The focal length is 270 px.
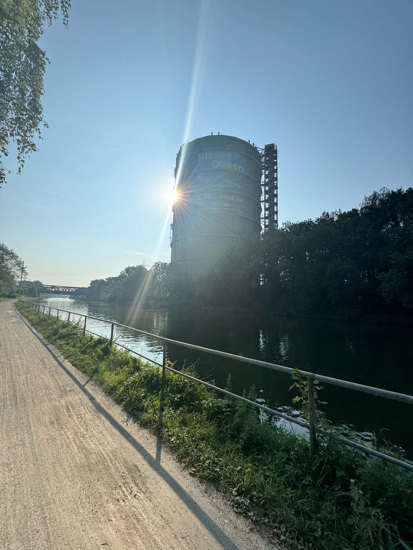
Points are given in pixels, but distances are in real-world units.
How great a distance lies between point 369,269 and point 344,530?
132 feet

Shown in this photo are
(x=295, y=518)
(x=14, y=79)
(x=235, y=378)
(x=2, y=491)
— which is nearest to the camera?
(x=295, y=518)

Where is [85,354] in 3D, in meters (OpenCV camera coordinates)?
(-4.21, 2.78, 9.38)

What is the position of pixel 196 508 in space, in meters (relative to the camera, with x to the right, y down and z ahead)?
(-0.11, 2.38, 2.74)

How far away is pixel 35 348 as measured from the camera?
1052cm

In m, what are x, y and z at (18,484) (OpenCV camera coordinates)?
(-2.12, 2.38, 3.05)

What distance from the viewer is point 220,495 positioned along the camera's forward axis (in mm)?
2947

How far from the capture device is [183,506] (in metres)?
2.78

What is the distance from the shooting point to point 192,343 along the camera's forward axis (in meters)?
17.4

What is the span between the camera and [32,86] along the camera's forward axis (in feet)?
25.9

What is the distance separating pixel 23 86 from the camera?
7.66 m

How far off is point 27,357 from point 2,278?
226 feet

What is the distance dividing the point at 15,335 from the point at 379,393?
52.1ft

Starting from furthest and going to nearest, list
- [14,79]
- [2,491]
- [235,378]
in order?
1. [235,378]
2. [14,79]
3. [2,491]

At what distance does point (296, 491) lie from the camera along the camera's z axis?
112 inches

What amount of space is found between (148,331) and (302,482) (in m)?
21.1

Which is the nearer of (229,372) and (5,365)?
(5,365)

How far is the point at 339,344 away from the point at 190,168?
61.5m

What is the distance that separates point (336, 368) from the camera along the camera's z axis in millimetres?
12750

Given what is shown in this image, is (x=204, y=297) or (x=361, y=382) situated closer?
(x=361, y=382)

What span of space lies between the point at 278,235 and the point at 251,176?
30.8 meters

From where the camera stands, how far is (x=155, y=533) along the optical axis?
244cm

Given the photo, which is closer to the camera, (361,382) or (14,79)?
(14,79)
